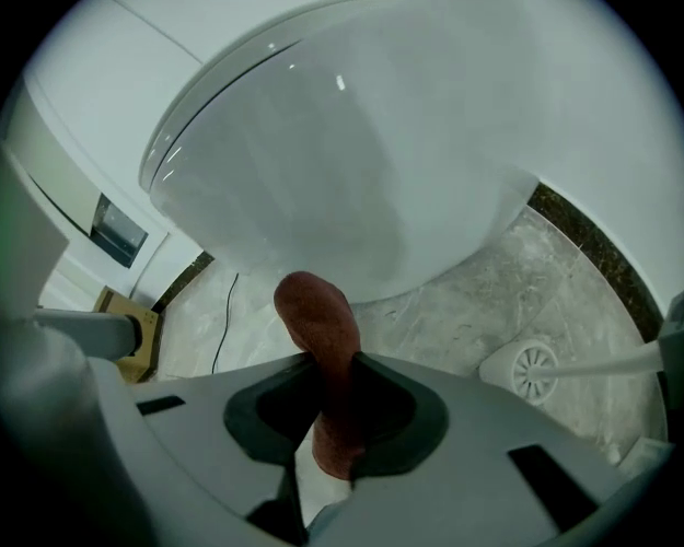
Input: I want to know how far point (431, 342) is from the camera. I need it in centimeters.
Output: around 29.6 cm
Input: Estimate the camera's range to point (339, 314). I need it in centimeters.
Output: around 10.6 cm
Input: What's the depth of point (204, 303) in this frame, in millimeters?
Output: around 735 mm
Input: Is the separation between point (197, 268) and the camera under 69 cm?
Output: nope
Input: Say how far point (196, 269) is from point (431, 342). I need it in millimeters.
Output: around 1375 mm
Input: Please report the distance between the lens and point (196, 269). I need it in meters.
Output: around 0.940 m
